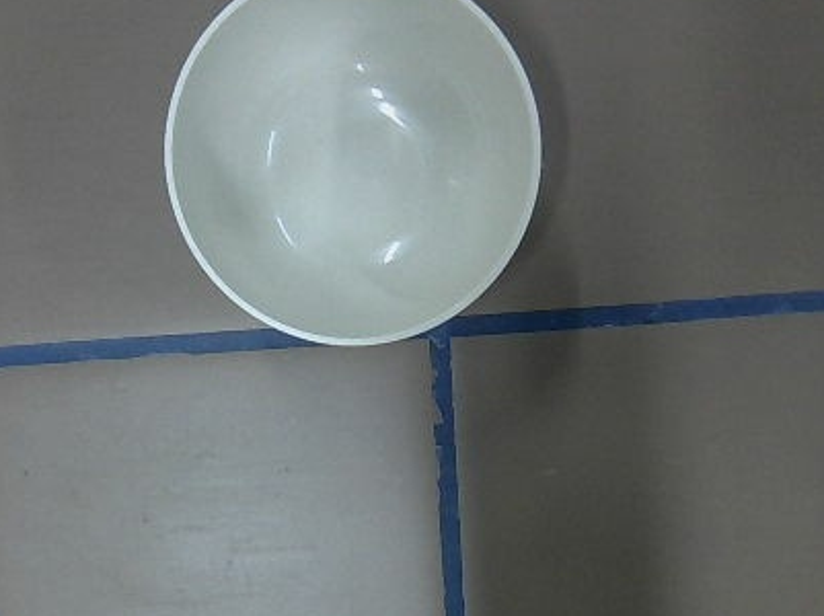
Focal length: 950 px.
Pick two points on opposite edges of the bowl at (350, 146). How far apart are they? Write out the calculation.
Real size ≈ 15.1 cm
Edge pixels: (165, 151), (541, 151)
Size in pixels = 541 − 165 = 376 px
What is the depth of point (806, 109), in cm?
43.9
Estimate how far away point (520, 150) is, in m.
0.392
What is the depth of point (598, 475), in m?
0.468
